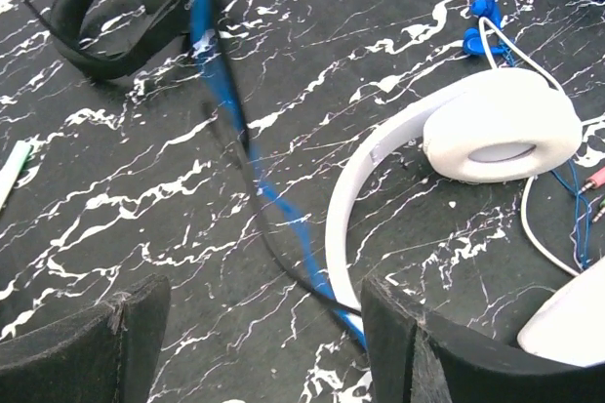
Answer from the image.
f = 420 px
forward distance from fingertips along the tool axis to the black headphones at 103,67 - 301 mm
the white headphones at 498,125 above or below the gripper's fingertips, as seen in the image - above
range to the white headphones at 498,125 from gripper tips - 180 mm
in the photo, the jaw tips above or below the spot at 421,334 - above
